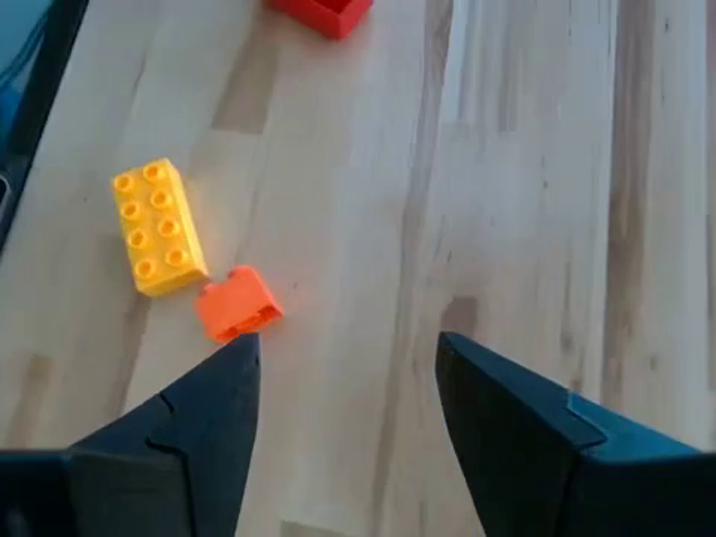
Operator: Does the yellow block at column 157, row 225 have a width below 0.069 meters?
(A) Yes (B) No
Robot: (A)
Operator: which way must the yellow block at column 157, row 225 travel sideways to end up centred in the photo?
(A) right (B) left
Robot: (A)
